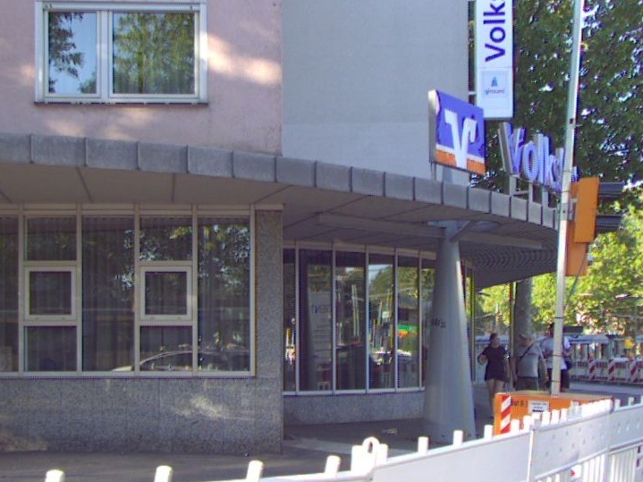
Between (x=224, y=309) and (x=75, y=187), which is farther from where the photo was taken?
(x=224, y=309)

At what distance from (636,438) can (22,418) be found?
689 centimetres

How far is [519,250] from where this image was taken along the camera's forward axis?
60.2ft

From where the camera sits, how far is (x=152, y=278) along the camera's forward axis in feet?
36.5

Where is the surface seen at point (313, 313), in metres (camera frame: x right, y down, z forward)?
(-0.17, 1.22, 15.60)

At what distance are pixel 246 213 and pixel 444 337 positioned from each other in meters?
3.87

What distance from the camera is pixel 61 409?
10.6 m

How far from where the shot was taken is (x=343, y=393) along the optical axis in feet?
50.4

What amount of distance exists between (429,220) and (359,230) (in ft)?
4.81

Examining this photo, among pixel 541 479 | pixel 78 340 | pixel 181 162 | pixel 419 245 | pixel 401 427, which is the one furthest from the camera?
pixel 419 245

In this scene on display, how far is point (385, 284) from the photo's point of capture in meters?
16.7

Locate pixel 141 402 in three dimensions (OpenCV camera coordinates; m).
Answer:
(-2.24, 1.94, 10.80)

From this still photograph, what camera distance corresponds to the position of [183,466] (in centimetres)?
935

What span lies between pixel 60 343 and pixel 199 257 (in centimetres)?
207

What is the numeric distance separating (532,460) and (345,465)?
15.9ft

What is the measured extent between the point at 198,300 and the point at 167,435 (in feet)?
5.57

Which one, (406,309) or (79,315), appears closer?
(79,315)

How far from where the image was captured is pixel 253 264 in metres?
11.2

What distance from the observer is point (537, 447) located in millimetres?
5626

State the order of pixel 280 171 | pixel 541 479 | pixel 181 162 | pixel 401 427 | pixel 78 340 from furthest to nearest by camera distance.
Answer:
pixel 401 427 → pixel 78 340 → pixel 280 171 → pixel 181 162 → pixel 541 479

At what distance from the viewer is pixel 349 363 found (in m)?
15.9

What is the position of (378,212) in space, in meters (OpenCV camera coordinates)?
(0.76, -0.37, 12.73)

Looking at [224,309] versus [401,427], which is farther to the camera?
[401,427]
